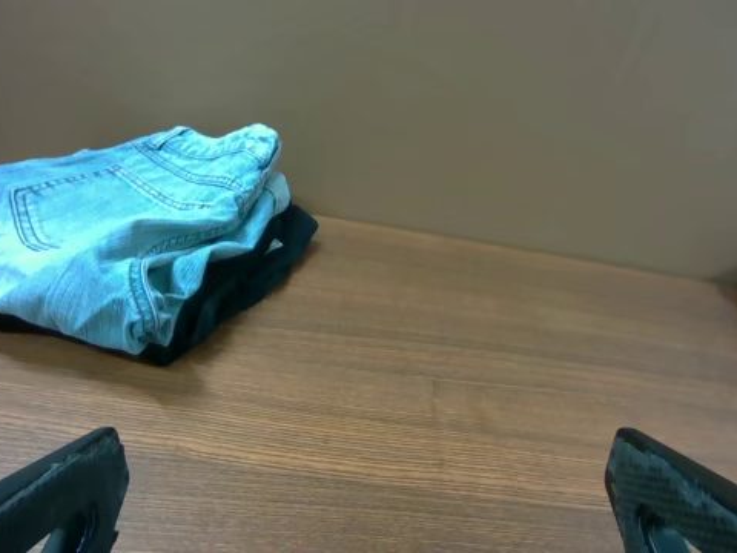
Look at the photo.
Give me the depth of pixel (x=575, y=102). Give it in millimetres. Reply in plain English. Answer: From the lens, pixel (x=575, y=102) is about 550 millimetres away.
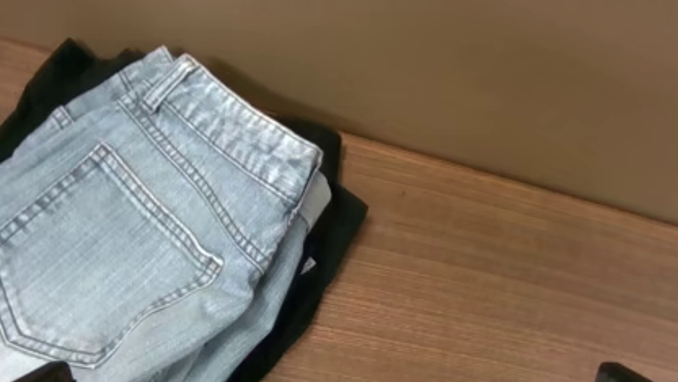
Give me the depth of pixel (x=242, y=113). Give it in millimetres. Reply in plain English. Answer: From the lens, pixel (x=242, y=113) is about 379 millimetres away.
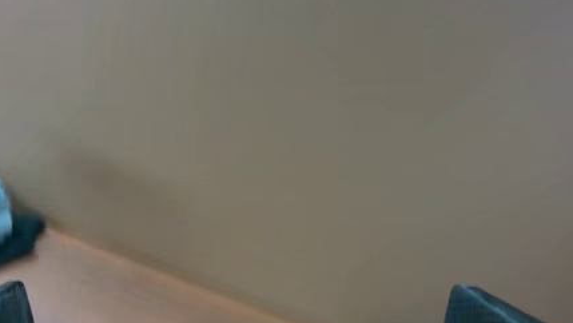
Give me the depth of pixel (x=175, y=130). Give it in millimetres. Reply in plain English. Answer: From the lens, pixel (x=175, y=130) is about 634 millimetres away.
